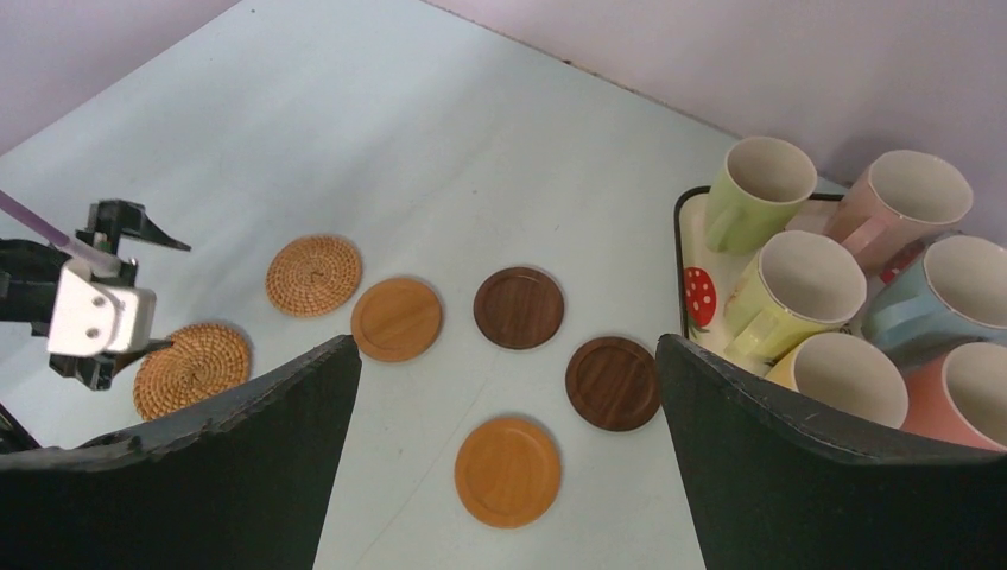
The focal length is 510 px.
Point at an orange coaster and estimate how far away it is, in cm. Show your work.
Pixel: (508, 472)
Opposite edges: (508, 418), (508, 527)
Apparent span = 527 - 418 = 109 px
Real span ≈ 8.9 cm
Distance from the camera = focal length × real span / apparent span = 510 × 8.9 / 109 = 41.6 cm
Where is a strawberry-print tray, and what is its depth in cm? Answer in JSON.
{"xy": [711, 270], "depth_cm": 52.7}
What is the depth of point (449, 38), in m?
0.721
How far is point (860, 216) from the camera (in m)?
0.453
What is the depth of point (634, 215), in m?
0.567
